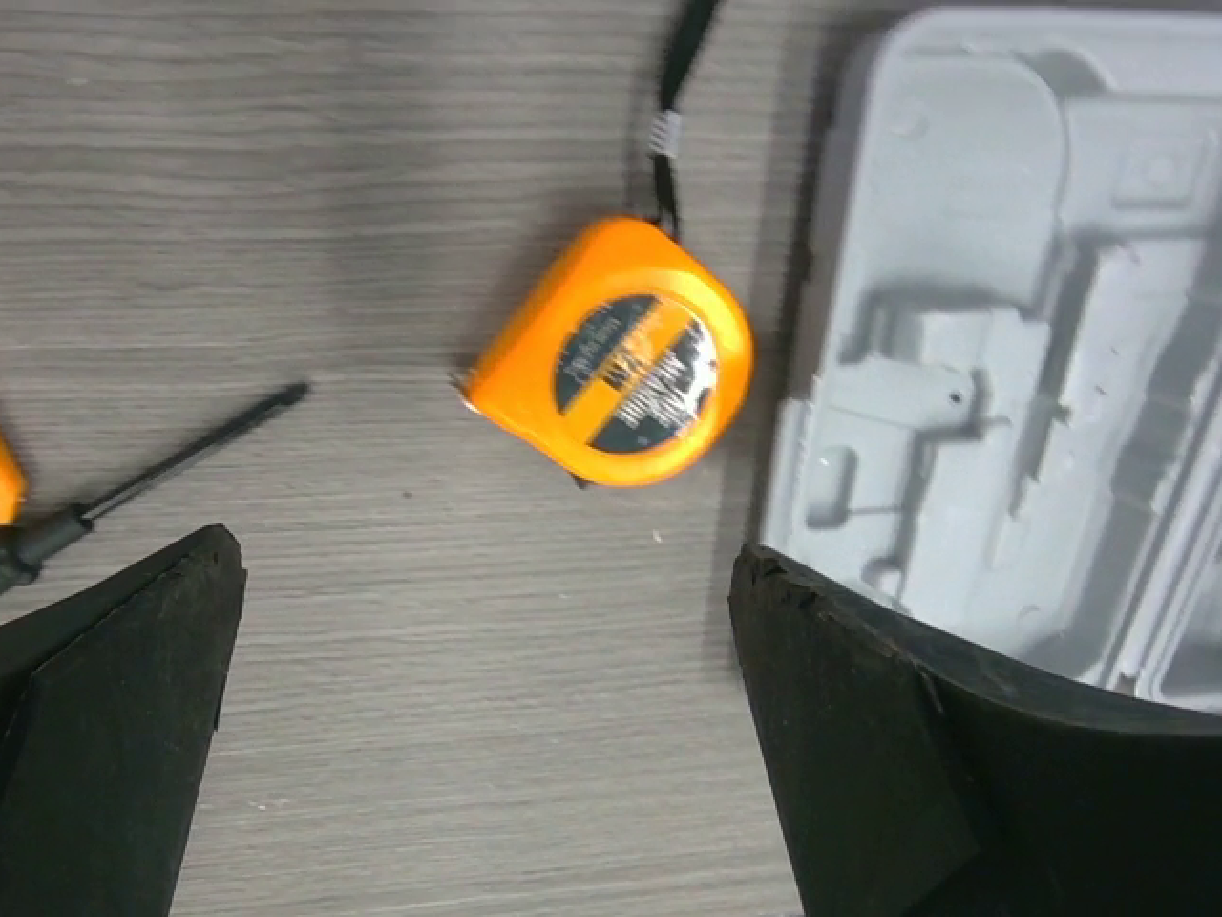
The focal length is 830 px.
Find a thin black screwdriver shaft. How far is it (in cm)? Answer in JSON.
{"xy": [291, 396], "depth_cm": 20.8}
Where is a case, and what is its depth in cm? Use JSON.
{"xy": [1045, 440], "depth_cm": 23.5}
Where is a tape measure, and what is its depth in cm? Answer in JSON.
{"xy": [611, 373], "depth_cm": 19.8}
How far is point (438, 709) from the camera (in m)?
0.256
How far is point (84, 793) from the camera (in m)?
0.092
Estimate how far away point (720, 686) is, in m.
0.269
